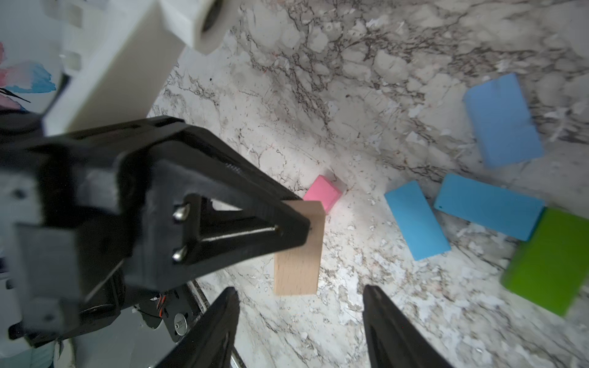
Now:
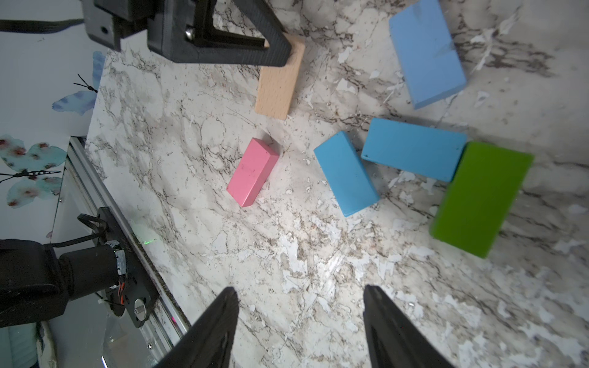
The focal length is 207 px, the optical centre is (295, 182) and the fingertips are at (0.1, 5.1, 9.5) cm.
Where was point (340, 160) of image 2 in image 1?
[412, 207]
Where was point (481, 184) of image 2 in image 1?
[559, 247]
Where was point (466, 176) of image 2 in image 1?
[544, 238]
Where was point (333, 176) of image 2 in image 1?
[404, 221]
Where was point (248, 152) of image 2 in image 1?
[314, 187]
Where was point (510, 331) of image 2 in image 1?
out of view
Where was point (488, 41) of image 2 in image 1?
[561, 118]
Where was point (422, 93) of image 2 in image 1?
[500, 159]
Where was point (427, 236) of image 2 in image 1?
[497, 287]
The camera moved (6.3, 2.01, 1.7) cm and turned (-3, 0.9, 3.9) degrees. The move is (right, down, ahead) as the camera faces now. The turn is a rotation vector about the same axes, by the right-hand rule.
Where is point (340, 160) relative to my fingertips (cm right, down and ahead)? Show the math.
Match in image 1: (412, 207)
Lens distortion: small
With the camera's turn undone = (412, 207) rotated by (3, -0.9, -3.9) degrees = (408, 188)
Shift in x = 408 − 340 = 68 px
Pixels from centre = 408 − 295 = 113 px
Depth = (focal length × move right − pixels from centre × move ahead) / shift = (207 × 6.3 − 113 × 1.7) / 68 = (1304.1 − 192.1) / 68 = 1112 / 68 = 16.4 cm
Right of the camera = (x − centre x) × depth / focal length = (340 − 295) × 16.4 / 207 = 3.6 cm
Down from the camera = (y − centre y) × depth / focal length = (160 − 182) × 16.4 / 207 = -1.7 cm
Offset = (right, down, depth) − fingertips = (3.6, -1.7, 16.4) − (0.1, 5.1, 9.5) = (3.5, -6.8, 6.9) cm
Is that point where the fingertips would close? no
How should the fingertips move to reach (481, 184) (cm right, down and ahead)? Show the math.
Match in image 1: (559, 247)
Lens distortion: small
With the camera's turn undone = (559, 247) rotated by (3, -0.9, -3.9) degrees = (551, 217)
Shift in x = 551 − 481 = 70 px
Pixels from centre = 551 − 295 = 256 px
Depth = (focal length × move right − pixels from centre × move ahead) / shift = (207 × 6.3 − 256 × 1.7) / 70 = (1304.1 − 435.2) / 70 = 868.9 / 70 = 12.4 cm
Right of the camera = (x − centre x) × depth / focal length = (481 − 295) × 12.4 / 207 = 11.1 cm
Down from the camera = (y − centre y) × depth / focal length = (184 − 182) × 12.4 / 207 = 0.1 cm
Offset = (right, down, depth) − fingertips = (11.1, 0.1, 12.4) − (0.1, 5.1, 9.5) = (11.0, -5.0, 2.9) cm
Is that point where the fingertips would close? no
